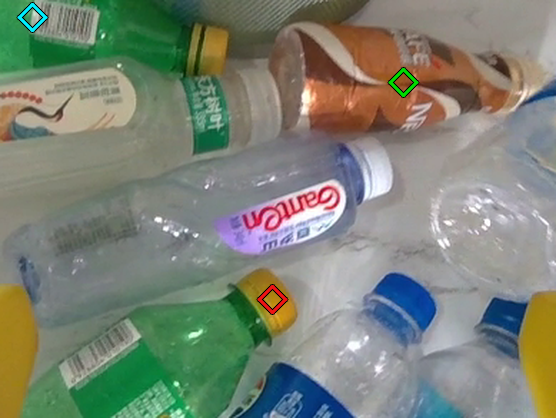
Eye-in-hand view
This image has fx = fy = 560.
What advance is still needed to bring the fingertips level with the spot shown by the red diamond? 11 centimeters more.
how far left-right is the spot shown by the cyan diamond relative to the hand That's 12 centimeters left.
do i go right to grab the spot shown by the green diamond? Yes.
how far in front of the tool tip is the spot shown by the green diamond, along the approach Around 20 centimeters forward.
